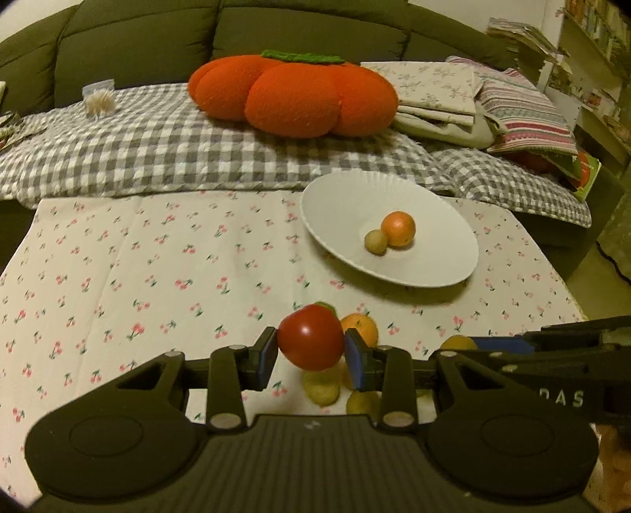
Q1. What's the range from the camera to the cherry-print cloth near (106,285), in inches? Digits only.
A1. 9.5

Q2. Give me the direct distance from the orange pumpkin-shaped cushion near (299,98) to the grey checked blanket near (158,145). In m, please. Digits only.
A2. 0.203

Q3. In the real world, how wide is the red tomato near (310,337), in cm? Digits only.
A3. 3.3

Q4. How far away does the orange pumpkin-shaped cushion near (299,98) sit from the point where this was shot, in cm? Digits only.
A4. 33.6

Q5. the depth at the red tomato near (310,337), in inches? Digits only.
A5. 5.5

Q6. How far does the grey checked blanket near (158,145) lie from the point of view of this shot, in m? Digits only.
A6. 0.345

